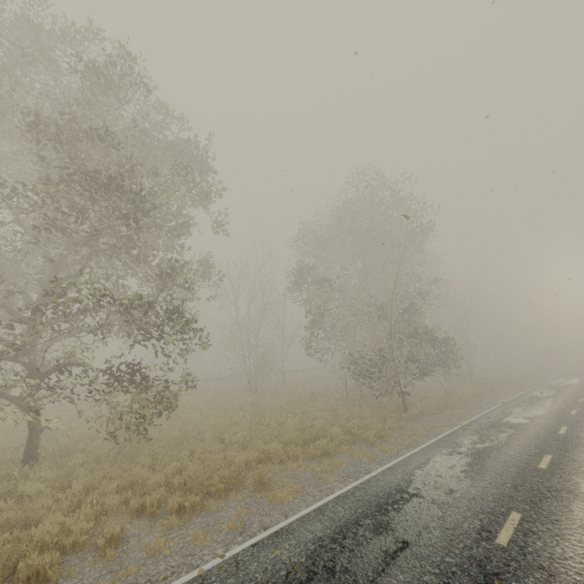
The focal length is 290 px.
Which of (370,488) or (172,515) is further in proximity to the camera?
(370,488)

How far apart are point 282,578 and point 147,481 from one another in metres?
5.66

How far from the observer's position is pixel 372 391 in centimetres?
1770

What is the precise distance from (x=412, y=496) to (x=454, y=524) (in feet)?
4.35

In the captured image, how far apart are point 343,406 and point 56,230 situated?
17.4 metres

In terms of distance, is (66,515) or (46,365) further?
(46,365)

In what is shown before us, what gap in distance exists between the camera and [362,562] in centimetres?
517

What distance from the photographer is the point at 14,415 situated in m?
6.92

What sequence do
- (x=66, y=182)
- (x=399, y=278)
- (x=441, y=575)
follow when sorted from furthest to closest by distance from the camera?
(x=399, y=278) → (x=66, y=182) → (x=441, y=575)

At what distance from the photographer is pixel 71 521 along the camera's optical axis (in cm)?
677

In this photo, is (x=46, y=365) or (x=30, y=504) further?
(x=46, y=365)

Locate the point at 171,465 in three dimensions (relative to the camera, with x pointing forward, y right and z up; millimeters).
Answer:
(9594, -3972, -5711)

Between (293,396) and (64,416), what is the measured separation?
48.5 ft

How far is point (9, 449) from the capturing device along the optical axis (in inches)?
474

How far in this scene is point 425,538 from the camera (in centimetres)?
575

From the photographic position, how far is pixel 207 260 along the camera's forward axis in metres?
16.6

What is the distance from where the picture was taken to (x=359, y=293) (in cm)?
2095

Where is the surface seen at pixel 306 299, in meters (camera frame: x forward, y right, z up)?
(19.69, 0.95, -0.52)

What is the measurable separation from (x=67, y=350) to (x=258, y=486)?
23.6 ft

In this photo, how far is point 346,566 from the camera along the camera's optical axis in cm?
511

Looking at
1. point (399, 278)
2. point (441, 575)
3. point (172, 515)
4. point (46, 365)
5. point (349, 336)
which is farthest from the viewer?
point (349, 336)

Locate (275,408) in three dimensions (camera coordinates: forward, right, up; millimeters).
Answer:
(18469, -1068, -7359)

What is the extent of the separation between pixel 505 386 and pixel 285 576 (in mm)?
29537
